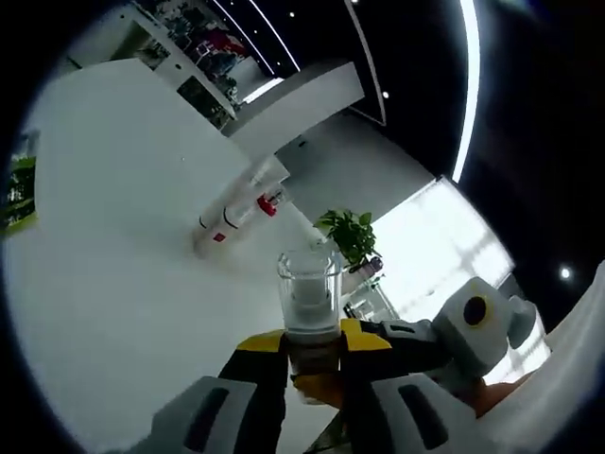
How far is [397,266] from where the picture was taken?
231.3 centimetres

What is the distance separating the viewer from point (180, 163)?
0.363m

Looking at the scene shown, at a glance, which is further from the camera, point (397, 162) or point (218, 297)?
point (397, 162)

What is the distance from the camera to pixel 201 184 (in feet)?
1.343

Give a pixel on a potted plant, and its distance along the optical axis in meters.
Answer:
(352, 235), 1.056 meters

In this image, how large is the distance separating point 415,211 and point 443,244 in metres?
0.593

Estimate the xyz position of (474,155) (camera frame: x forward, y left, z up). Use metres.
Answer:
(1.727, -2.052, 1.062)

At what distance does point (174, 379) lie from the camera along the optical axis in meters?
0.122

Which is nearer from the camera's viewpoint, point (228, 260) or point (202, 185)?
point (228, 260)

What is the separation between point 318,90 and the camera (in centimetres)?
216.1

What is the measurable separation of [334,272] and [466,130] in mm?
2180

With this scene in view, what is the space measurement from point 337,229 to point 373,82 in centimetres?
256.8

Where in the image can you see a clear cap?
(309, 301)

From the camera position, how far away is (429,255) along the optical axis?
2190 mm

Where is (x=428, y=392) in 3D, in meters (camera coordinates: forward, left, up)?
(0.044, -0.040, -0.052)

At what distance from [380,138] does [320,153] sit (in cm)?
106.5

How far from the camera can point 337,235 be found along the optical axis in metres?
1.091

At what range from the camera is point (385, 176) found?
2.700 meters

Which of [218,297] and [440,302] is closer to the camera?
[218,297]
